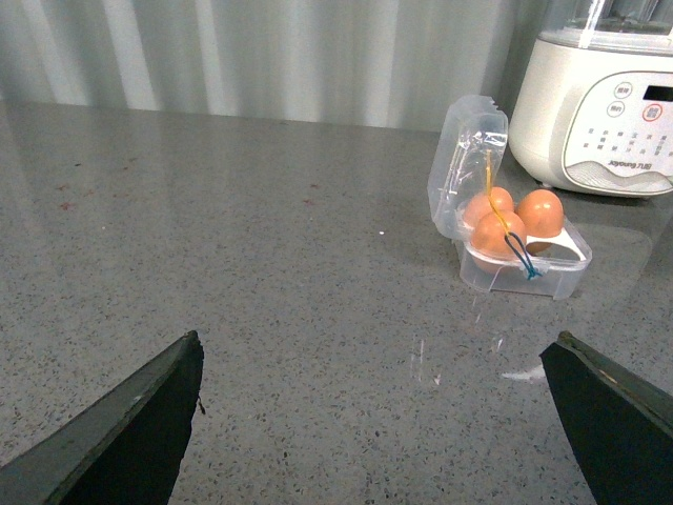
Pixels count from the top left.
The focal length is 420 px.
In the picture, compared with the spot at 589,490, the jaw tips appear higher.
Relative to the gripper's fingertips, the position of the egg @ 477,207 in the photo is higher.
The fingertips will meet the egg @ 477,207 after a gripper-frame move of 4.3 inches to the right, 2.7 inches down and 9.6 inches forward.
